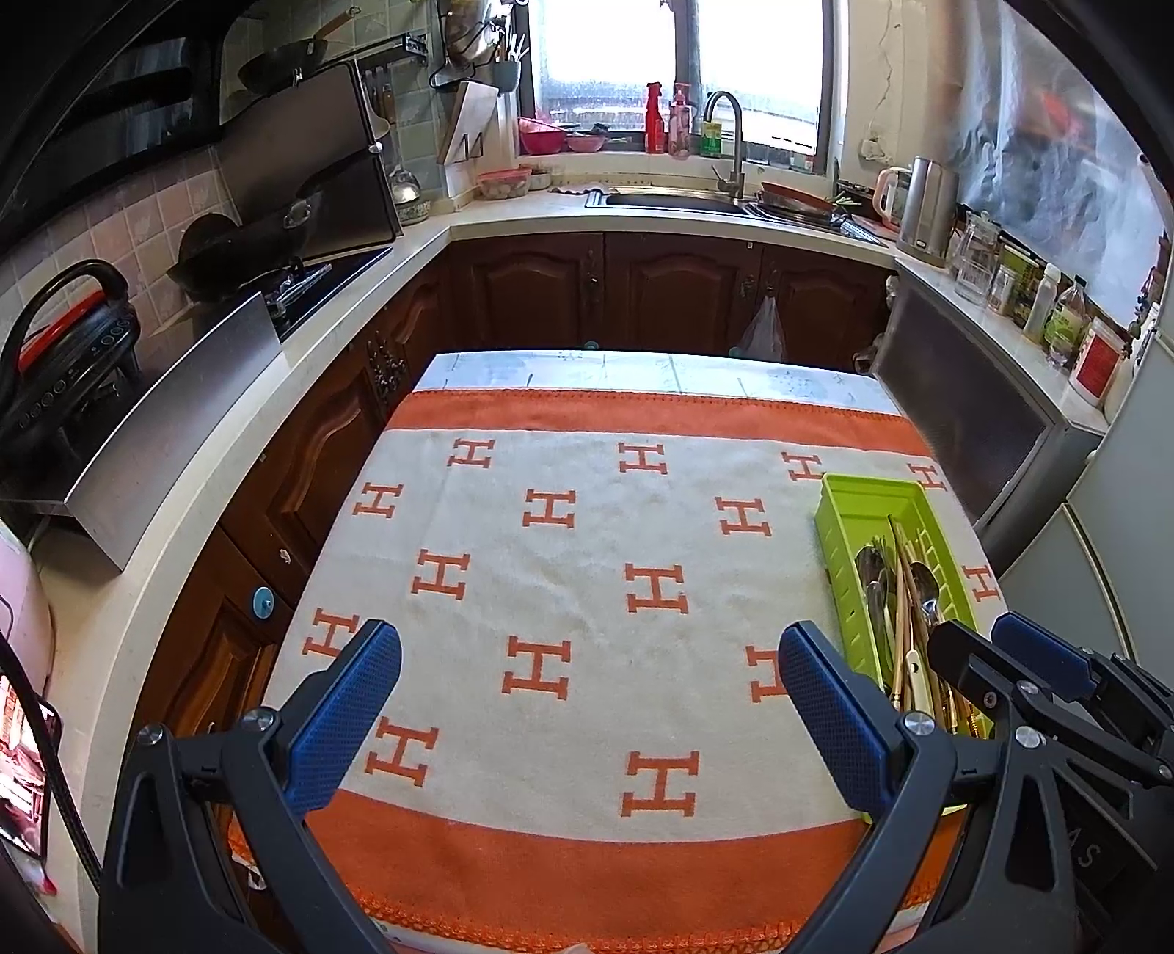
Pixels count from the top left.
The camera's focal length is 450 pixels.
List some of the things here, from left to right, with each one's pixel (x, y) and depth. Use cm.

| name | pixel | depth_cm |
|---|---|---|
| pink plastic bowl | [551, 141] | 112.7 |
| orange white tablecloth | [590, 732] | 27.0 |
| kitchen sink | [629, 197] | 106.6 |
| red spray bottle | [654, 130] | 108.4 |
| pink soap bottle | [680, 137] | 108.6 |
| green plastic basket | [852, 511] | 38.1 |
| metal spoon | [928, 589] | 29.4 |

